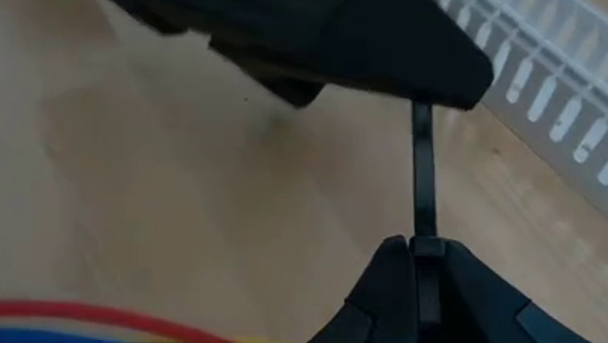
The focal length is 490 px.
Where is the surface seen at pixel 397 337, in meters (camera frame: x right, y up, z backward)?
(0.012, -0.022, -0.064)

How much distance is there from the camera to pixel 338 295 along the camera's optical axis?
17.1cm

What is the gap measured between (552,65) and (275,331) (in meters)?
0.155

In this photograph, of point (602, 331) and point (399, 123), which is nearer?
point (602, 331)

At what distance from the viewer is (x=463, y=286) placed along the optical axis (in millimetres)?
77

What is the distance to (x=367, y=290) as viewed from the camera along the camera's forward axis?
79 millimetres

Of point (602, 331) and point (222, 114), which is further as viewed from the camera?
point (222, 114)

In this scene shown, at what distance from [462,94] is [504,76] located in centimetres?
13.6

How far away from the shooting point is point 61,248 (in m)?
0.178

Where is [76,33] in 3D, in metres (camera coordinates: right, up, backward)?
(-0.108, 0.066, -0.254)

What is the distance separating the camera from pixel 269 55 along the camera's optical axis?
0.403ft

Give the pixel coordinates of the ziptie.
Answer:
[423,177]

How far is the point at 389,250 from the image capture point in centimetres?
9.7

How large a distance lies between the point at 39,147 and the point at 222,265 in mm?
90

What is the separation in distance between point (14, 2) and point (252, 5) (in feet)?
0.698

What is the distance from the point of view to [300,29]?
107 millimetres

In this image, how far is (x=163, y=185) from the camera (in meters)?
0.198

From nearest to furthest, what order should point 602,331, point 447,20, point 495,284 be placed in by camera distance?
point 495,284 < point 447,20 < point 602,331
